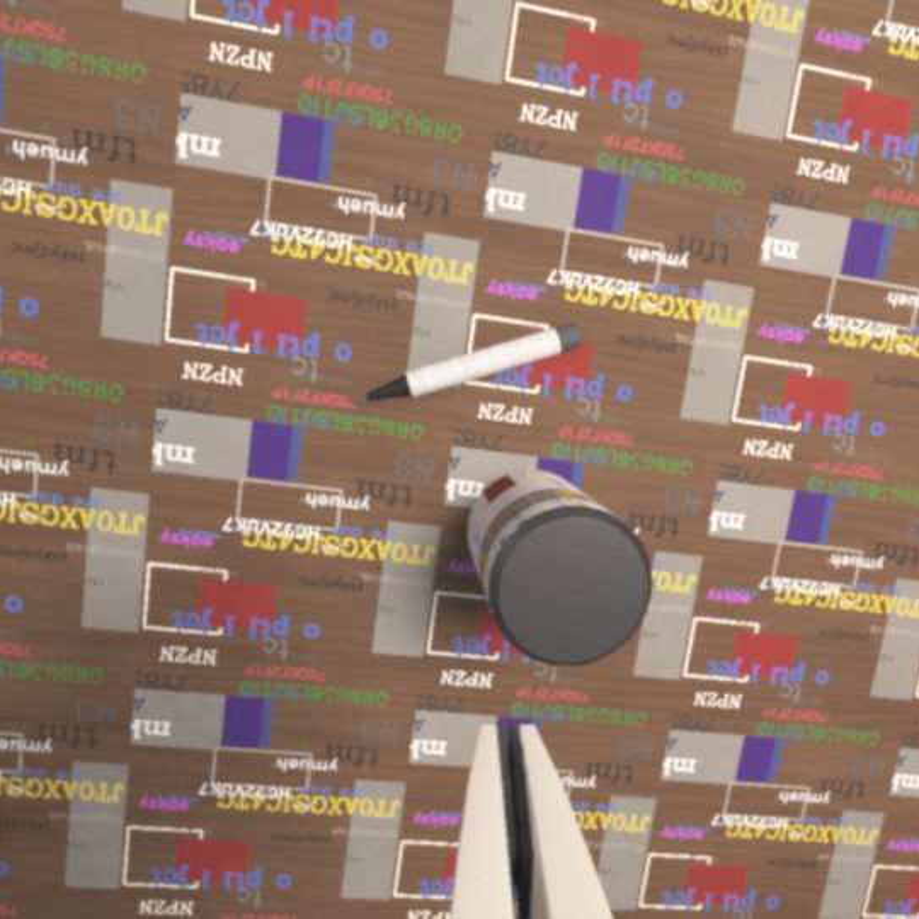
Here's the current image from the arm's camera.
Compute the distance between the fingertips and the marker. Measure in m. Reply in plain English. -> I estimate 0.248 meters.
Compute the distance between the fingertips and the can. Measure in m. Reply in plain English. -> I estimate 0.145 meters.
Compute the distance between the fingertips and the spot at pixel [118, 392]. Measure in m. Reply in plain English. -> I estimate 0.313 meters.
